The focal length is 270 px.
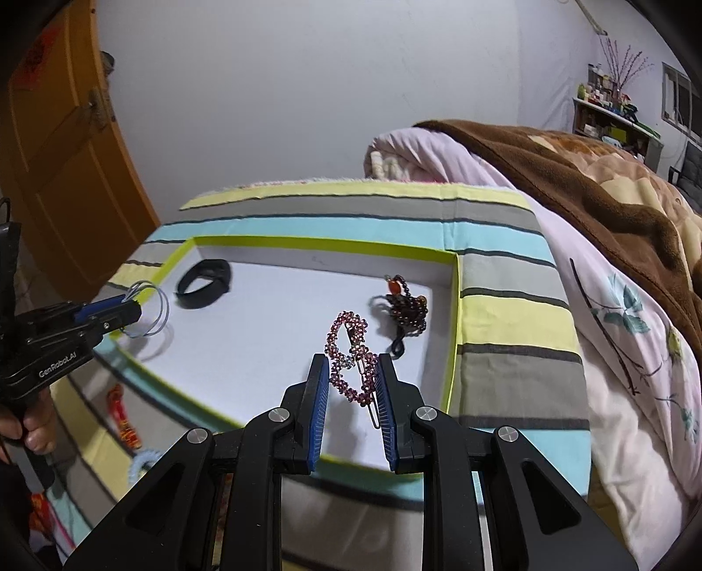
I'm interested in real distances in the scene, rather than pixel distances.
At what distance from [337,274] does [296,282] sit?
0.121ft

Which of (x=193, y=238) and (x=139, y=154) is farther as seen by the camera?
(x=139, y=154)

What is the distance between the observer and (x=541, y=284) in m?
0.190

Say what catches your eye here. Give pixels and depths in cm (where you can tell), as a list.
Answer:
- pink rhinestone hair clip [351, 352]: 13.1 cm
- dark beaded bracelet [406, 310]

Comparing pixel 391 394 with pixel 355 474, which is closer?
pixel 391 394

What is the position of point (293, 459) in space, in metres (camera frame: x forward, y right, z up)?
(0.062, -0.015, -0.044)

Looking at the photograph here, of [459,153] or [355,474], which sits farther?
[459,153]

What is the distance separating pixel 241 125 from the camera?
3.143ft

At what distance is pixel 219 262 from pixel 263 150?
3.516ft

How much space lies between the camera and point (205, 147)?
3.197ft

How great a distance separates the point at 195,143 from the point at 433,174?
42.60 inches

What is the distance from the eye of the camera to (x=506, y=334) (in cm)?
16.4

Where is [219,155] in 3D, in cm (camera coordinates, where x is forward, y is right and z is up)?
(102.3, -59.6, 64.2)

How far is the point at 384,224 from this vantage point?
281 millimetres

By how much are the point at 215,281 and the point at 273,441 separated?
0.633ft

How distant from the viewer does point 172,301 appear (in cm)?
24.4

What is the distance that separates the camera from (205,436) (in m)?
0.062

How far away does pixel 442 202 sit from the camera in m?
0.297
